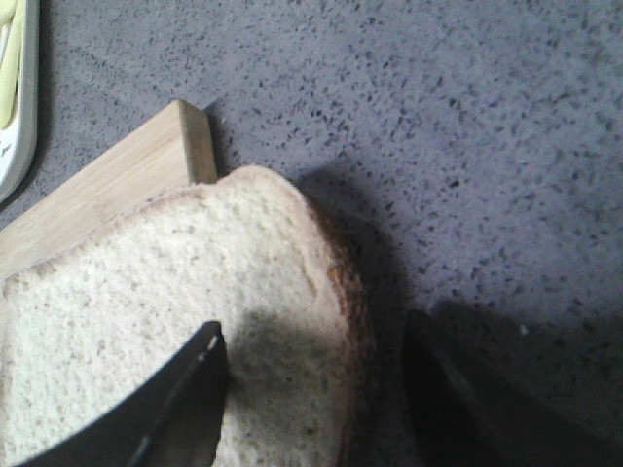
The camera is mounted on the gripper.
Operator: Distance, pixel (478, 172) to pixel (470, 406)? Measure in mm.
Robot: 81 millimetres
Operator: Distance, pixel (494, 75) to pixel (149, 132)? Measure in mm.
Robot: 139 millimetres
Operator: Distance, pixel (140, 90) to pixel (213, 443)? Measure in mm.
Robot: 202 millimetres
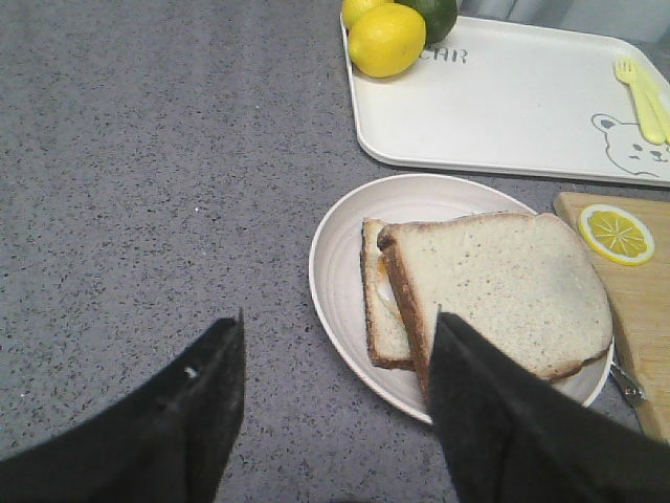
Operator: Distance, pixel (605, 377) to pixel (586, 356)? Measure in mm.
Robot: 17 millimetres
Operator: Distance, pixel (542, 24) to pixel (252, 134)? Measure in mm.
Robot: 476 millimetres
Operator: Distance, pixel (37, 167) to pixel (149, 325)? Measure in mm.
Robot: 157 millimetres
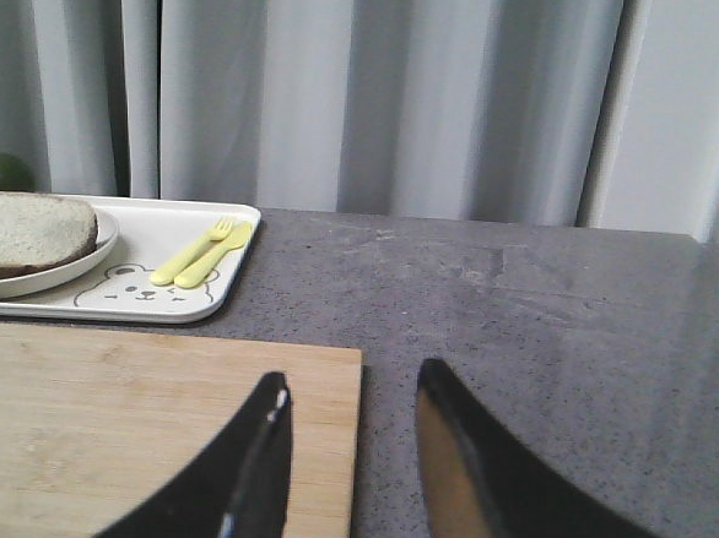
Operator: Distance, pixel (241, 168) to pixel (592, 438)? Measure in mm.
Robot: 541 millimetres
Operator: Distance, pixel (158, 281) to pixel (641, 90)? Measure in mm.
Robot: 548 millimetres
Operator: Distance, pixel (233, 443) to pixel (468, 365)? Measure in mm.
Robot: 390 millimetres
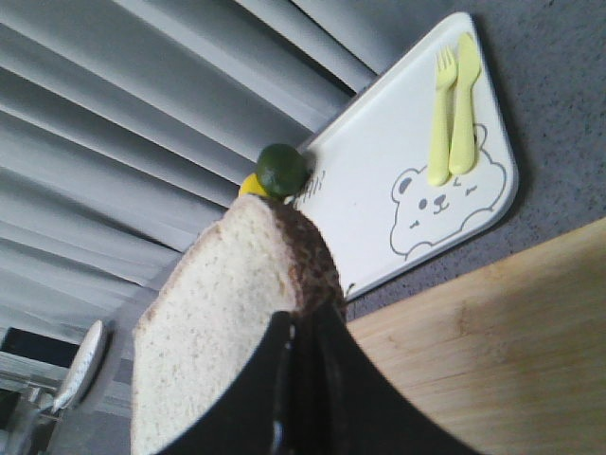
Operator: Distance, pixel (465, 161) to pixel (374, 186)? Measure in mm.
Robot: 120 millimetres
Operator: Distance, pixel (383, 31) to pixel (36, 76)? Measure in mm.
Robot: 476 millimetres
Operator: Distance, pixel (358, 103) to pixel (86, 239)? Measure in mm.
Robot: 649 millimetres
